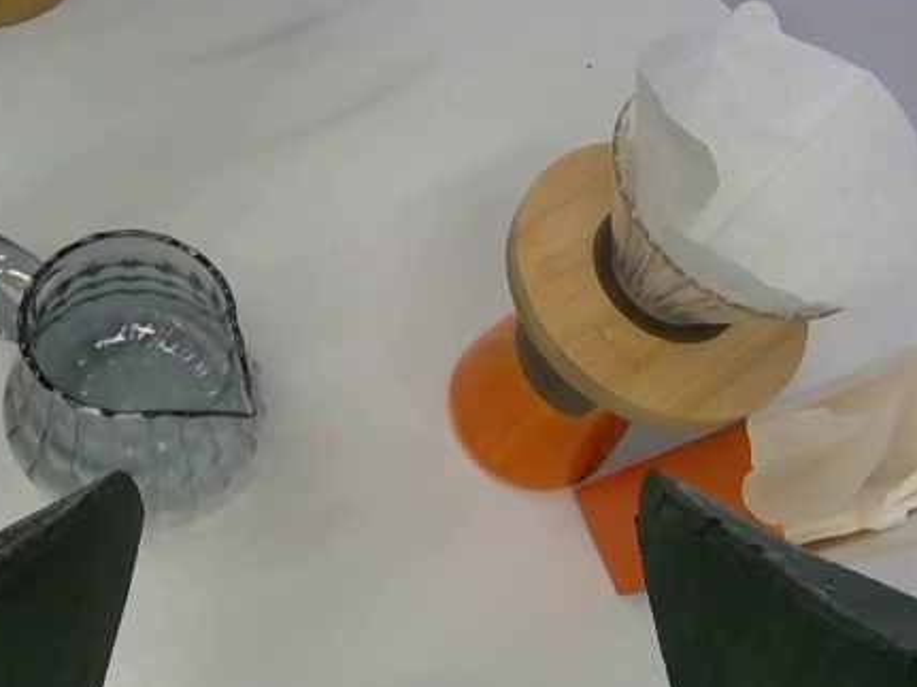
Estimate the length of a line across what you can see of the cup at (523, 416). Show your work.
True size ≈ 8.4 cm
Opposite edges: (461, 358), (587, 476)
Size in pixels = √((587 - 461)² + (476 - 358)²) = 173 px
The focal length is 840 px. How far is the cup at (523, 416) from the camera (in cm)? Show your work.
Depth = focal length × true size / size in pixels = 840 × 8.4 / 173 = 40.8 cm
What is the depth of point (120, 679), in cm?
33.7
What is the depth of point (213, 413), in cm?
30.1
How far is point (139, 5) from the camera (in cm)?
48.0
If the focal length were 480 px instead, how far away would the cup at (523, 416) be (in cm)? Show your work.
Depth = focal length × true size / size in pixels = 480 × 8.4 / 173 = 23.3 cm
